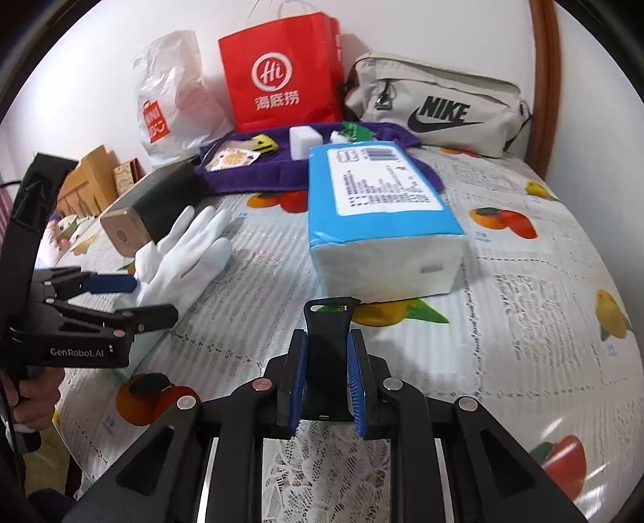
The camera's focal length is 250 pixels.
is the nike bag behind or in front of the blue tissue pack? behind
camera to pixel column 475, row 259 distance pls
Answer in millimeters. 178 mm
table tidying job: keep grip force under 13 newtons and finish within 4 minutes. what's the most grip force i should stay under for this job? 13 newtons
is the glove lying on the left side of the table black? white
Need depth of the blue tissue pack at column 374, row 209 from the camera. Answer in millimeters. 136 mm
Can you tell how far pixel column 168, row 116 is from the camera (millimeters)? 361 mm
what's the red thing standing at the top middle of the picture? a paper shopping bag
depth from camera for pixel column 174, row 356
Answer in millimeters. 141 mm
